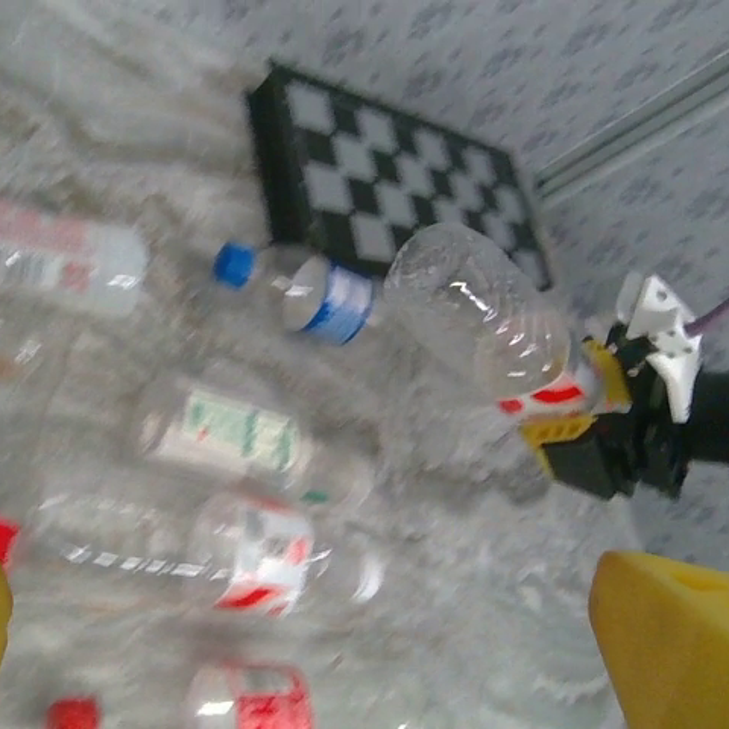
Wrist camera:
Is the blue-capped bottle located at [319, 299] located on the left relative to the gripper in this image? True or false? -> False
Please estimate how far the blue-capped bottle located at [319, 299] lies ahead of the gripper tips along its pointing axis. Measure in cm. Roughly is fine. Leave out the unit. -> 34
